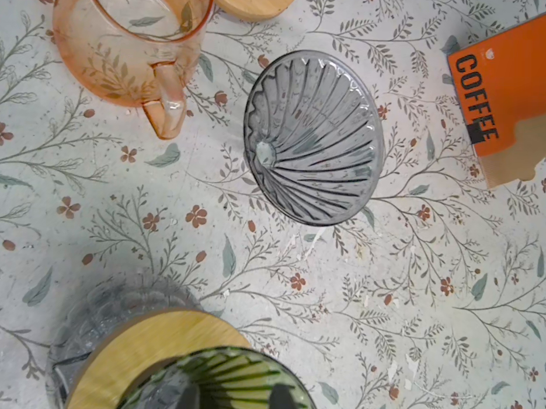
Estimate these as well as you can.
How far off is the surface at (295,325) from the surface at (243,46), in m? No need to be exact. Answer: About 0.23 m.
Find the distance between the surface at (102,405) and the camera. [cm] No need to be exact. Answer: That's 17 cm.
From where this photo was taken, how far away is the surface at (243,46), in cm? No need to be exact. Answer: Its depth is about 33 cm.
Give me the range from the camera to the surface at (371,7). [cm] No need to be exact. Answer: 41 cm, roughly.
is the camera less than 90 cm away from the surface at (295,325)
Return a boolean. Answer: True
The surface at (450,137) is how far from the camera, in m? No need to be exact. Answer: Roughly 0.45 m.
